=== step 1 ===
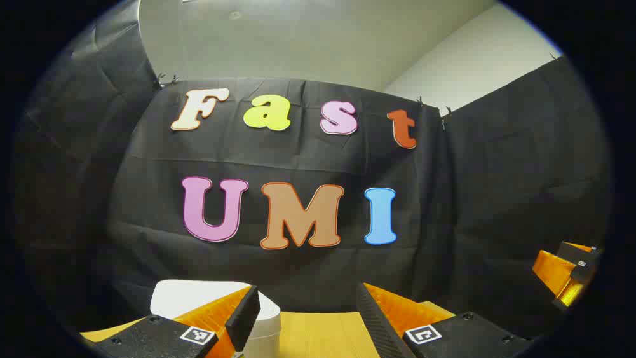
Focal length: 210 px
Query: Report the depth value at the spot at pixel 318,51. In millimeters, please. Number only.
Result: 1668
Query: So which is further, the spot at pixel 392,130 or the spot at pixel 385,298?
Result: spot at pixel 392,130
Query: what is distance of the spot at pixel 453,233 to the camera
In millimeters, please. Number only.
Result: 816
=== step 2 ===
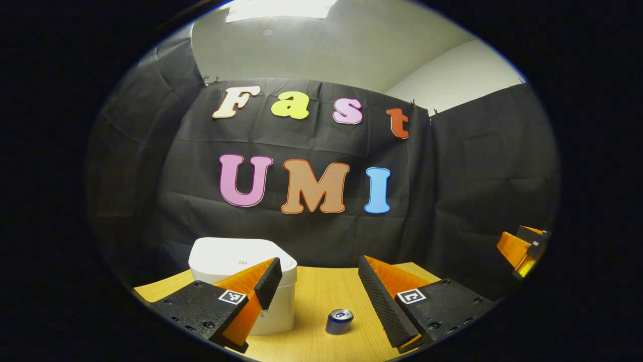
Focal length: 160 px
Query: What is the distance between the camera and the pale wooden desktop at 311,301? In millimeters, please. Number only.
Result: 416
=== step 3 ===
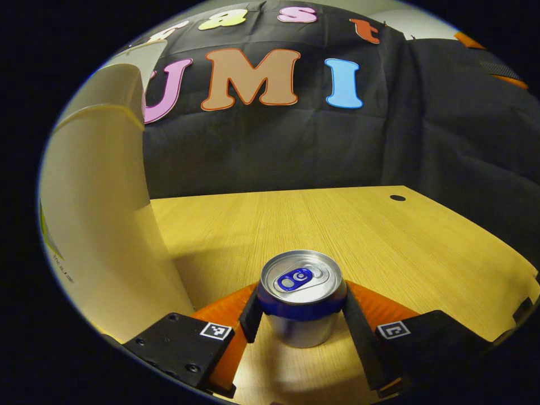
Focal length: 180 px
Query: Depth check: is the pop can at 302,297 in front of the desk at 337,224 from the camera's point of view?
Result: yes
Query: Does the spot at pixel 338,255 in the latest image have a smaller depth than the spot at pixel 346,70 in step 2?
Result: yes
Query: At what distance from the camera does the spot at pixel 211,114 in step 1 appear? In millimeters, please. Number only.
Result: 846
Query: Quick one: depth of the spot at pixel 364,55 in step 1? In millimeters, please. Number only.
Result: 1689
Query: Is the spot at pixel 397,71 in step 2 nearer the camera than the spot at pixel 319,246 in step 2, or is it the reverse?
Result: spot at pixel 319,246 in step 2
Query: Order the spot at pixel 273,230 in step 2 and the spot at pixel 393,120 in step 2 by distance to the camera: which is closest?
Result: spot at pixel 273,230 in step 2
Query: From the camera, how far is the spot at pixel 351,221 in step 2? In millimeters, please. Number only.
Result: 799
